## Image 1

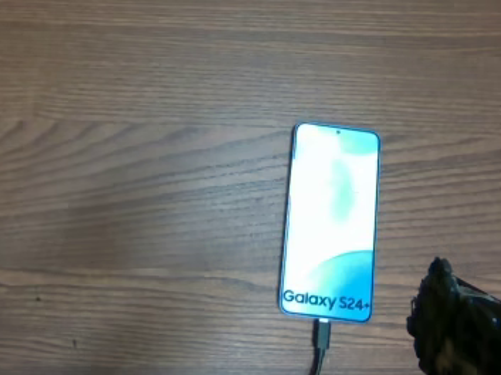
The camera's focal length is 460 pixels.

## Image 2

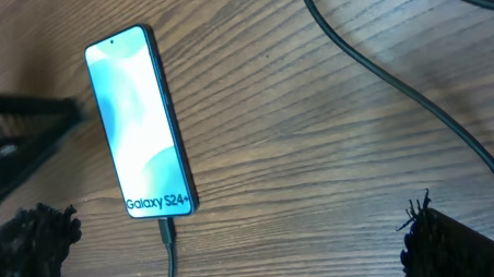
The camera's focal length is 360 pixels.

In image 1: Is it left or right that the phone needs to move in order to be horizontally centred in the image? Left.
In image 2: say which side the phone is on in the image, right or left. Left.
